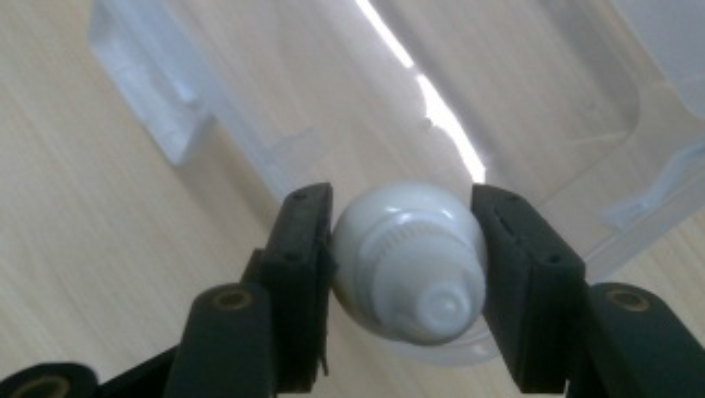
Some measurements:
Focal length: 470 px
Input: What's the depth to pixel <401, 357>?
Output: 261 mm
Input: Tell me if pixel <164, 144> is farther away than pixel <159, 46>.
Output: yes
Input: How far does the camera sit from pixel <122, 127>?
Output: 257 mm
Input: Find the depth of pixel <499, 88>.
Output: 258 mm
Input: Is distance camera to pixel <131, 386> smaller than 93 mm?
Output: yes
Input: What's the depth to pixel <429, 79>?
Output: 258 mm
